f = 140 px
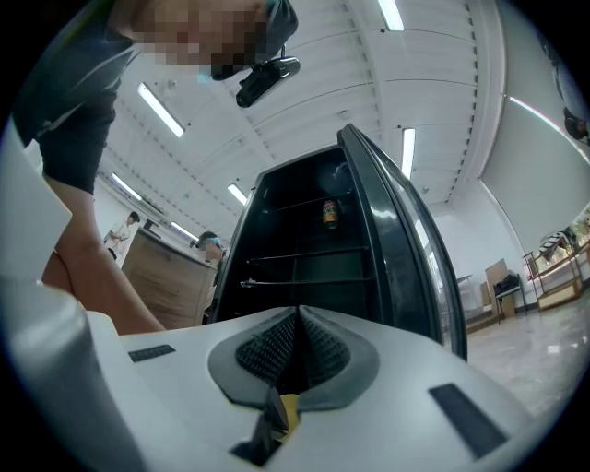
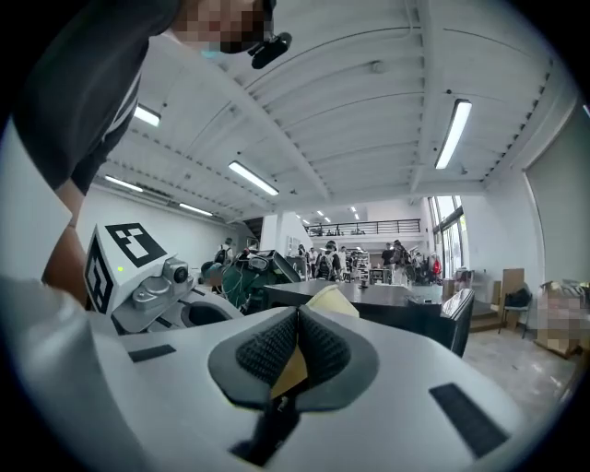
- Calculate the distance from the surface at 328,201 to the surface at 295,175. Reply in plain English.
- That's roughly 1.20 m.
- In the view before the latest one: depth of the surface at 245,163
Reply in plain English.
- Somewhere near 2.61 m.
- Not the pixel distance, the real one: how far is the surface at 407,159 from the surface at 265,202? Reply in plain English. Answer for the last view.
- About 3.94 m.
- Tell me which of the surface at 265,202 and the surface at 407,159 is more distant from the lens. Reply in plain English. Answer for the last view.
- It's the surface at 265,202.
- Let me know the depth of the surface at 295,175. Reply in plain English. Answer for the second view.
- Roughly 3.03 m from the viewpoint.
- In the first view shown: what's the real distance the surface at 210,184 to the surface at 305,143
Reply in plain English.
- Looks like 2.54 m.
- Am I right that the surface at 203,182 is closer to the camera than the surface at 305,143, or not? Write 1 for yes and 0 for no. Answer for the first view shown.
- 0
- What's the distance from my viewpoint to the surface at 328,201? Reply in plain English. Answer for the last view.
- Approximately 3.71 m.
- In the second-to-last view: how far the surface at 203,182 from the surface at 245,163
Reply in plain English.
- About 1.41 m, straight-line.
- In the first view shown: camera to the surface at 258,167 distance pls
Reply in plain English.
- Maybe 2.68 m.
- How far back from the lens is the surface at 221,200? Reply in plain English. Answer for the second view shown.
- About 4.48 m from the camera.
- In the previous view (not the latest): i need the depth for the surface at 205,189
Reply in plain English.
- It's roughly 3.22 m from the lens.
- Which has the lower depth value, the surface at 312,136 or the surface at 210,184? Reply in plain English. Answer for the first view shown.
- The surface at 312,136.
